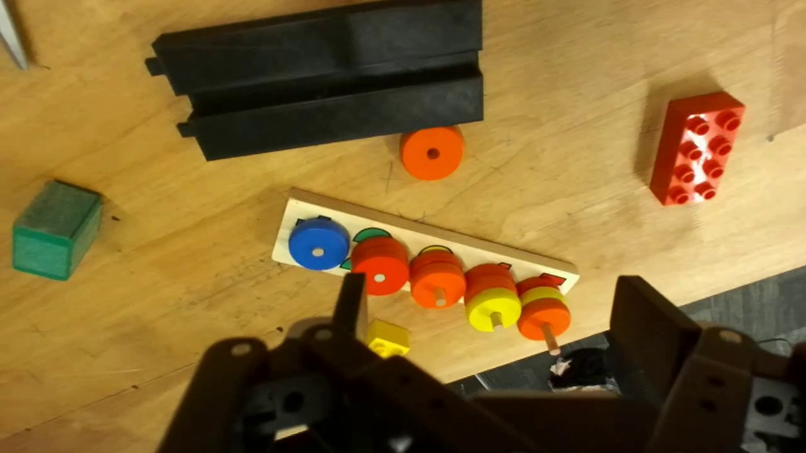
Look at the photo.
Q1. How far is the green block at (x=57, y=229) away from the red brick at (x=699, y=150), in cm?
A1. 35.3

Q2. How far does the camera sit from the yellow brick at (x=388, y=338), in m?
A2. 0.358

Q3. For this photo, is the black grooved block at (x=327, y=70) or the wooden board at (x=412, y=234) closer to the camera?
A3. black grooved block

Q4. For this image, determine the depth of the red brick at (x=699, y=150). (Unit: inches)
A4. 10.3

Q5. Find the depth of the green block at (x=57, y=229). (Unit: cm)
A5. 24.5

